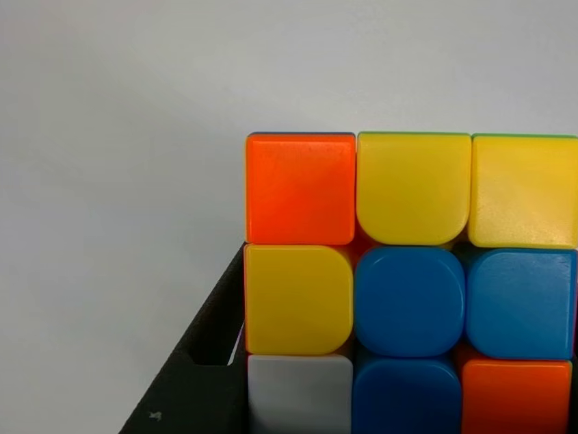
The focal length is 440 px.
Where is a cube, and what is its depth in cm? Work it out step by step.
Position in the image: (527, 166)
Edges: (523, 247), (528, 135)
Apparent span = √((528 - 523)² + (247 - 135)²) = 112 px
Actual span ≈ 2.0 cm
Distance from the camera = focal length · actual span / apparent span = 440 · 2.0 / 112 = 7.9 cm
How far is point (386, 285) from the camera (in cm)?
8.2
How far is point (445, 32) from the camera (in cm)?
19.6
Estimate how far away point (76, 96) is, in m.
0.20
